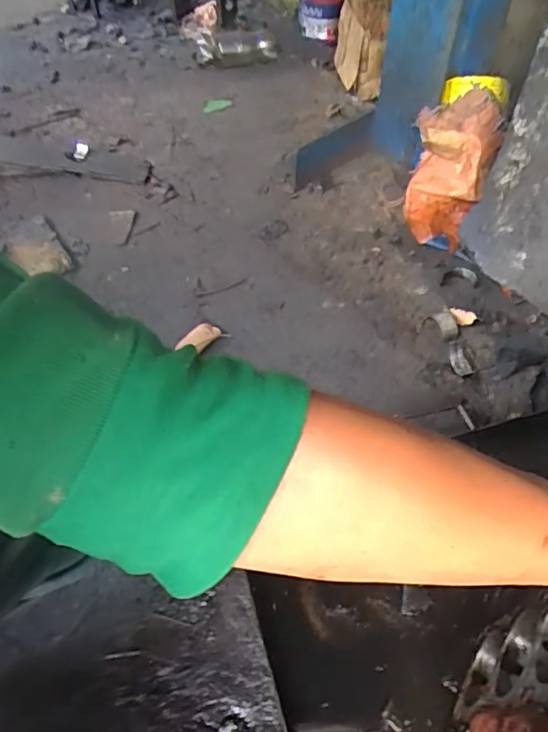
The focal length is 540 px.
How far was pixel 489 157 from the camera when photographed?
1.20m

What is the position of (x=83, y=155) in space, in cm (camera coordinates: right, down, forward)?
(-51.0, -56.4, 145.0)

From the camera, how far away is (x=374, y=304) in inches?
44.87

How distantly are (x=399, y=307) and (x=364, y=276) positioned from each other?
0.415 ft

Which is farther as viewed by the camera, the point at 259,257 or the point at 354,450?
the point at 259,257

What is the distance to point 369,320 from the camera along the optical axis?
3.764 feet

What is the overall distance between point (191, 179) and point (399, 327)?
29.95 inches

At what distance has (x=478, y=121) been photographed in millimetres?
1225

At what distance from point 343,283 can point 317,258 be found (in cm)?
9.9

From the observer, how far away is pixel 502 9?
3.650ft

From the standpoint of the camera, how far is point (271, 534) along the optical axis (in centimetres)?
21.1

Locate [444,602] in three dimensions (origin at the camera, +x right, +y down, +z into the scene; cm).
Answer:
(23.9, 33.2, 75.8)

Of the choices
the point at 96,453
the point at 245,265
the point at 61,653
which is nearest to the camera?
the point at 96,453

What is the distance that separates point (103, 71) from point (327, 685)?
80.49 inches

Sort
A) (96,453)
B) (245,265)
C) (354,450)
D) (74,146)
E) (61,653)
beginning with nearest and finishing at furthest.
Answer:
1. (96,453)
2. (354,450)
3. (61,653)
4. (245,265)
5. (74,146)

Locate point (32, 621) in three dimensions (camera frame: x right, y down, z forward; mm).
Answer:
(-335, 355, 752)

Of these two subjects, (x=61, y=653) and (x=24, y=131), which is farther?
(x=24, y=131)

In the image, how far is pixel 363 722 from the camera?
672 mm

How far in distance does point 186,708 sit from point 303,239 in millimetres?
984

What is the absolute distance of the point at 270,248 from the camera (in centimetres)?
128.6

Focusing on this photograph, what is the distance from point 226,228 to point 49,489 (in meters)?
1.15

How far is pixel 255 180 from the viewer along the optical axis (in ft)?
4.78

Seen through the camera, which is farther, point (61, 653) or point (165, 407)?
point (61, 653)
